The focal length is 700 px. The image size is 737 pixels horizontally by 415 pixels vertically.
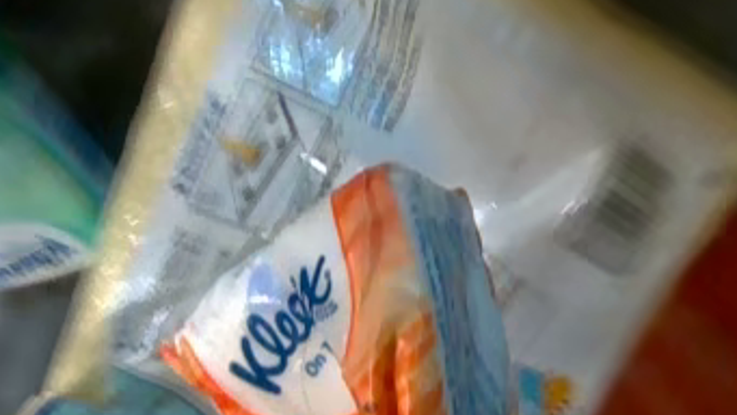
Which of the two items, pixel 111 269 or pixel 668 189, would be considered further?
pixel 111 269

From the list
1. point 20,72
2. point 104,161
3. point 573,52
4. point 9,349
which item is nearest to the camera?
point 573,52

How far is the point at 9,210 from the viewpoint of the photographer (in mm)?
172

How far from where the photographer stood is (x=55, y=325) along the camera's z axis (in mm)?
214

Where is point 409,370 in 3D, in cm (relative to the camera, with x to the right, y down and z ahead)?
(0.5, 1.9, 8.1)

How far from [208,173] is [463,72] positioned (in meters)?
0.058

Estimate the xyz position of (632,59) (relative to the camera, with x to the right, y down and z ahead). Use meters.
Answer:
(0.051, -0.029, 0.131)

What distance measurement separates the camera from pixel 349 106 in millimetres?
141

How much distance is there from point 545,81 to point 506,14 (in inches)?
0.58

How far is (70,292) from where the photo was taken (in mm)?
210

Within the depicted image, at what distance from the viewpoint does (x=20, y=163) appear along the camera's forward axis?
0.168 meters

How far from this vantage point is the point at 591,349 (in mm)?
138

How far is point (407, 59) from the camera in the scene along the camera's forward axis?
13.7 cm

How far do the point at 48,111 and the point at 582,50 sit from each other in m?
0.123

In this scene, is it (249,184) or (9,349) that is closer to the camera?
(249,184)

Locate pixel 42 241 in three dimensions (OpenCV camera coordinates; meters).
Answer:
(-0.078, 0.008, 0.179)

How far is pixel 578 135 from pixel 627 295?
0.034 metres

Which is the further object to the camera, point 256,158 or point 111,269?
point 111,269

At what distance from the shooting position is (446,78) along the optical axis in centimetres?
13.6

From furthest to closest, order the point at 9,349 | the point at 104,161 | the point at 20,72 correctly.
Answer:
the point at 9,349 → the point at 104,161 → the point at 20,72

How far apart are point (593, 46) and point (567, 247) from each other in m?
0.039

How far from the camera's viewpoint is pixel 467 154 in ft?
0.449

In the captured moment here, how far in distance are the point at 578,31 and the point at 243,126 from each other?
70mm
